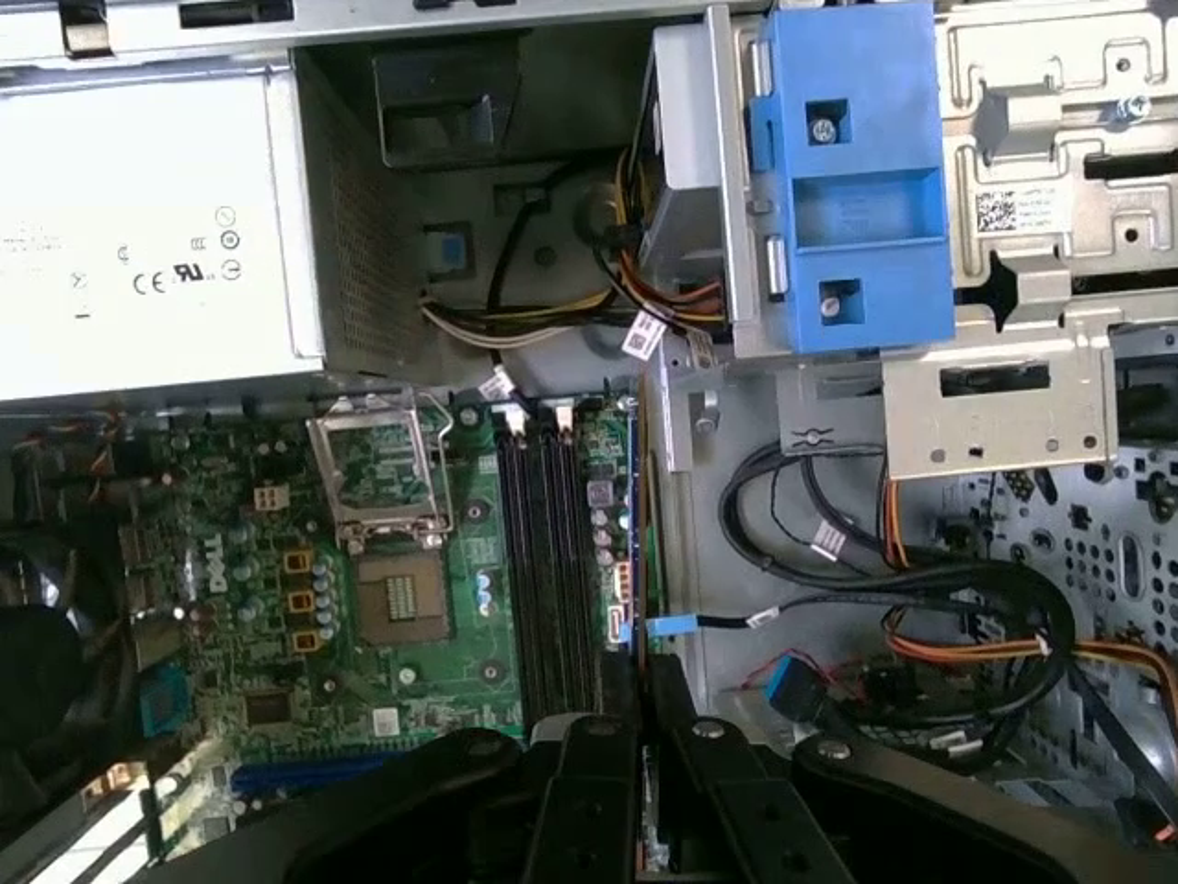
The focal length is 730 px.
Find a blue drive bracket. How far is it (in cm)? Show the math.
Pixel: (843, 133)
Endpoints: (774, 183), (943, 171)
Apparent size = √((943 - 774)² + (183 - 171)²) = 169 px
Actual size ≈ 4.1 cm
Depth = focal length · actual size / apparent size = 730 · 4.1 / 169 = 17.7 cm
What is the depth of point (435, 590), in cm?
33.1
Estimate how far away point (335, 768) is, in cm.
33.7
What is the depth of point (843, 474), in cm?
34.2
